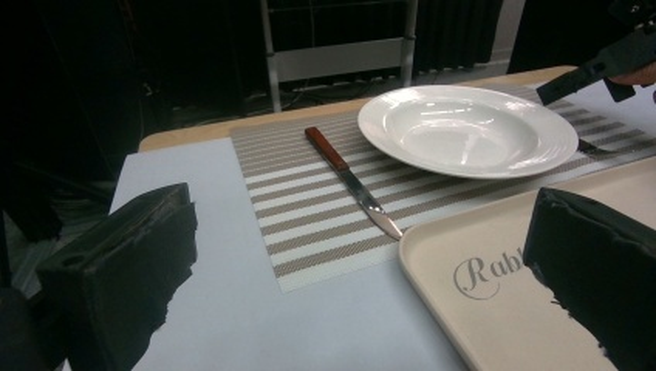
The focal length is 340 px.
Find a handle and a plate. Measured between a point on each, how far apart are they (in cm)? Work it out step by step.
Handle: at (317, 139), depth ≈ 38.1 cm
Plate: at (463, 132), depth ≈ 38.9 cm
Offset in the image plane ≈ 16.9 cm
Depth offset = 38.9 - 38.1 = 0.8 cm
Straight-line distance = √(offset in the image plane² + depth offset²) = √(16.9² + 0.8²) = 16.9 cm
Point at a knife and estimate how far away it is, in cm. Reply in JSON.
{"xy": [367, 203], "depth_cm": 29.7}
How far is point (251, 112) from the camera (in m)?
2.017
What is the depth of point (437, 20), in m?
2.254
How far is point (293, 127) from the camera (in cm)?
42.9
